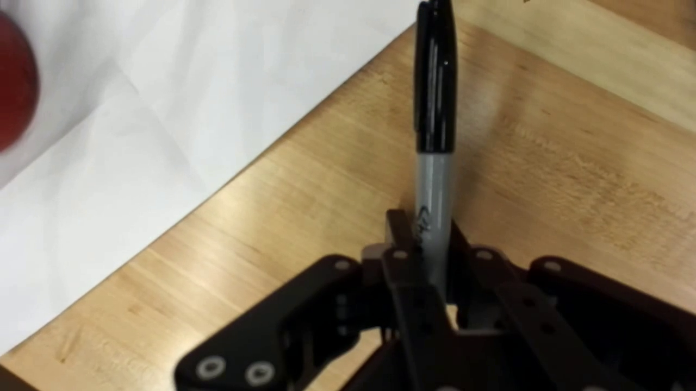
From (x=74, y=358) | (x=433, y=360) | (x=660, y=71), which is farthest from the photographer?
(x=74, y=358)

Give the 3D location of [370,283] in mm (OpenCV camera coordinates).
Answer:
(6, 26, 120)

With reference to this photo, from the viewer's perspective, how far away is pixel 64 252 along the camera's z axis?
208 mm

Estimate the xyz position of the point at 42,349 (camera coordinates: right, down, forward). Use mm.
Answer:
(-167, 84, 218)

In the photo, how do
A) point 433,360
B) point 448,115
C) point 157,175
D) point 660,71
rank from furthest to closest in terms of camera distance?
point 157,175 → point 660,71 → point 448,115 → point 433,360

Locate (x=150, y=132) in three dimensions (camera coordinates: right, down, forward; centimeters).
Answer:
(-9.5, -3.1, 19.2)

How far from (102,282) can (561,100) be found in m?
0.23

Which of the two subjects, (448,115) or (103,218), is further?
(103,218)

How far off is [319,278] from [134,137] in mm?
136

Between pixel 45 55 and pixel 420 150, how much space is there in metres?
0.19

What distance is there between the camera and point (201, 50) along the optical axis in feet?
0.60

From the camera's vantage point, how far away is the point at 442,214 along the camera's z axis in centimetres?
14.0

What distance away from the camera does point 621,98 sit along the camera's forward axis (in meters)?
0.16

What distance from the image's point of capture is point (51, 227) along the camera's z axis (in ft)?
0.68

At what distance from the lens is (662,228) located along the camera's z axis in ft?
0.53

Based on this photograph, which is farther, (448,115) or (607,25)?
(607,25)

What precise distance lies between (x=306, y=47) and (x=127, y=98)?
0.301 ft

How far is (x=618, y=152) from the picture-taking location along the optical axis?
0.16 meters

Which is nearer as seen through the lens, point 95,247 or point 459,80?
point 459,80

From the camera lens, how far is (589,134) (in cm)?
16.2

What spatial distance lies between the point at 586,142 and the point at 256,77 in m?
0.14

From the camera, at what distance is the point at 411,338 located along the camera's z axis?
0.08 m

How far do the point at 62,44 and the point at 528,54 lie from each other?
21.6 centimetres
